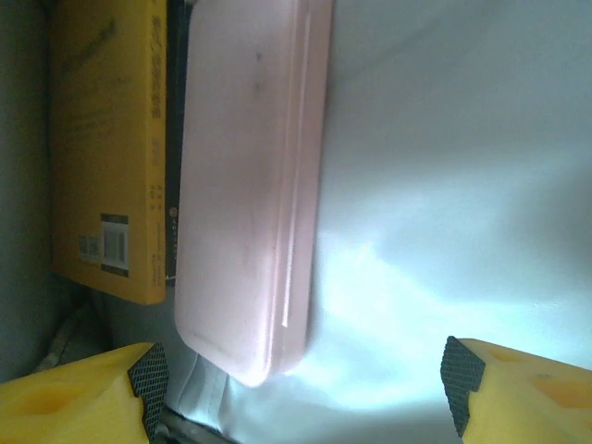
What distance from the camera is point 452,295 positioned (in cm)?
15.4

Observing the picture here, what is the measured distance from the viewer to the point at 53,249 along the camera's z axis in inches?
11.37

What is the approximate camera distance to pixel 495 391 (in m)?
0.069

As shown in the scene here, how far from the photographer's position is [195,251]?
0.202 metres

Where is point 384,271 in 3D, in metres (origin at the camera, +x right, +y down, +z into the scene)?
(0.042, 0.021, 0.172)

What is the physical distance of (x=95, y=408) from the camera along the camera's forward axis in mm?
64

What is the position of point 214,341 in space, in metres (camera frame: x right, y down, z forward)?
(-0.043, 0.061, 0.192)

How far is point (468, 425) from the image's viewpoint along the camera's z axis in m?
0.080

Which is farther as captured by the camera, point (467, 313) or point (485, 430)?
point (467, 313)

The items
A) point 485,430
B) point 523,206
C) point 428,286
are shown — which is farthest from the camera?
point 428,286

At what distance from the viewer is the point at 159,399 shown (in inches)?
3.58

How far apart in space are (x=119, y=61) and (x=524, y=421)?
0.248 meters

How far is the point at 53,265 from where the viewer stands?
290 mm

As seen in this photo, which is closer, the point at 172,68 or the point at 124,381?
the point at 124,381

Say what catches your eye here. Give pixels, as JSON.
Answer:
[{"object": "pink case", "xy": [250, 185]}, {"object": "yellow book", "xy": [106, 139]}, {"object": "barcode", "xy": [114, 245]}]

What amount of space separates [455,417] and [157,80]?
21.1 cm

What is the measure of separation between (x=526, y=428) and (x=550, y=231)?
9.5cm

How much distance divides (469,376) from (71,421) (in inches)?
3.02
